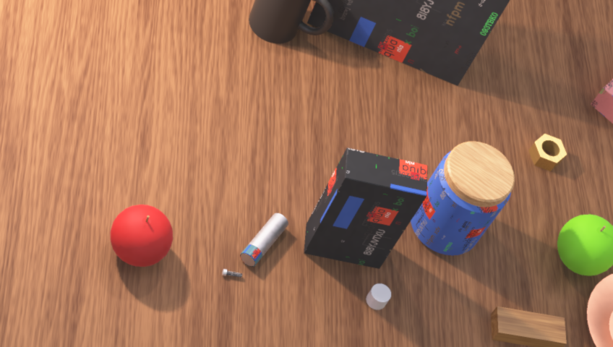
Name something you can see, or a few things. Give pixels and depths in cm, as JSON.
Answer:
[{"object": "cap", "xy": [378, 296], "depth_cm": 155.4}, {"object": "jar", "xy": [463, 198], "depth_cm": 154.1}]

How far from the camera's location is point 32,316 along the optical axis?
144.8cm

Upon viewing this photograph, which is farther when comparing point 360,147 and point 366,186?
point 360,147

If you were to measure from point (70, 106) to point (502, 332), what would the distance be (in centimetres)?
56.3

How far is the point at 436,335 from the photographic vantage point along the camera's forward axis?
1.571 metres

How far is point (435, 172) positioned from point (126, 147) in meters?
0.358

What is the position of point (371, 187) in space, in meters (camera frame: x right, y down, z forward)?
(0.069, 0.015, 1.461)

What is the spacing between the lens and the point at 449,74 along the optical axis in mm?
1771

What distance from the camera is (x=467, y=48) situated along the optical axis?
5.656 feet

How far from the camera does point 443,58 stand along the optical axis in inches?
68.94

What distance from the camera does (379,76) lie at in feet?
5.761

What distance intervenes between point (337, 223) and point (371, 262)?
3.51 inches

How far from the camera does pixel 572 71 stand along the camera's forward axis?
6.084 feet

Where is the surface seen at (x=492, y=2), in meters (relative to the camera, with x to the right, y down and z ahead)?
(0.224, -0.205, 1.652)

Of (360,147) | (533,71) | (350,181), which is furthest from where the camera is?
(533,71)

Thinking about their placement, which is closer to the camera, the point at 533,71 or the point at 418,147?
the point at 418,147

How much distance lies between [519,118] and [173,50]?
45.6cm

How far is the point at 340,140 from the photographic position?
168.4 cm
